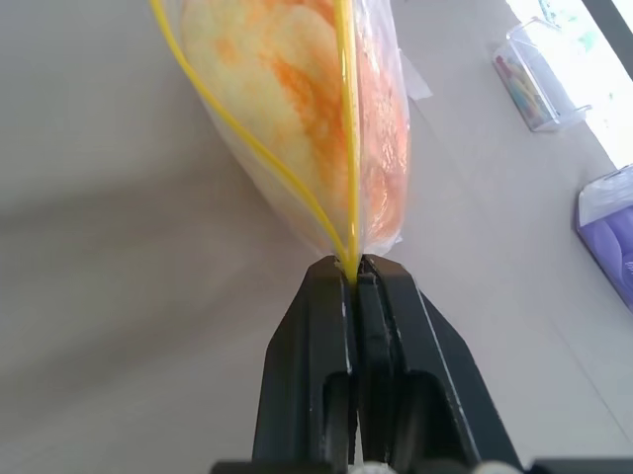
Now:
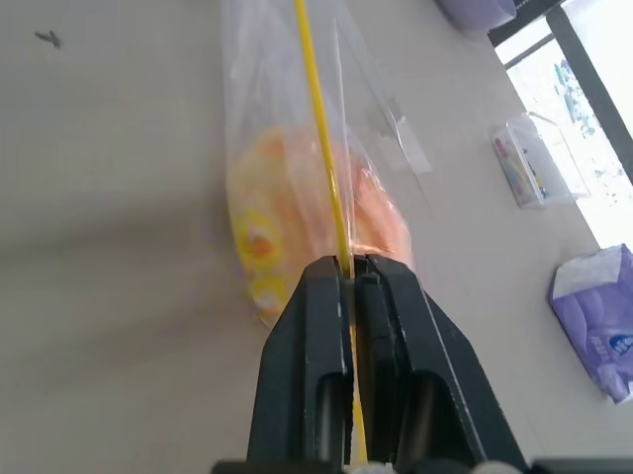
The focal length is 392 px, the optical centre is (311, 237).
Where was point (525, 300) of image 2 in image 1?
[551, 232]
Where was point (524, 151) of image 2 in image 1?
[531, 67]
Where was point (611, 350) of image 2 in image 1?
out of view
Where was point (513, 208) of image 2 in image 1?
[525, 133]
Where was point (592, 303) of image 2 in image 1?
[626, 226]
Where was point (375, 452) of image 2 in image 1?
on the gripper
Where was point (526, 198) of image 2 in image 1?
[537, 121]
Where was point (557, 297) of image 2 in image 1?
[585, 224]
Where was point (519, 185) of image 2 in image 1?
[529, 106]
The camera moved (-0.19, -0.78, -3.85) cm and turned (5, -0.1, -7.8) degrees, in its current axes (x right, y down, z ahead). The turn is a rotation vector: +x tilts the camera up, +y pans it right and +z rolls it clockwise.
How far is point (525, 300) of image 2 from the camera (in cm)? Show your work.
In image 1: (551, 232)
Lens distortion: small
Corrected for the turn = (551, 232) rotated by (-5, 0.1, 7.8) degrees = (550, 299)
Shift in x = 550 − 525 = 25 px
Pixels from centre = 550 − 311 = 239 px
Depth = (focal length × move right − pixels from centre × move ahead) / shift = (392 × (-0.19) − 239 × (-3.85)) / 25 = (-74.48 − (-920.15)) / 25 = 845.67 / 25 = 33.8 cm
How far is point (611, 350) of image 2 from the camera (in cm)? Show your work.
In image 1: out of view, so can't triangulate
Estimated depth ≈ 33.9 cm
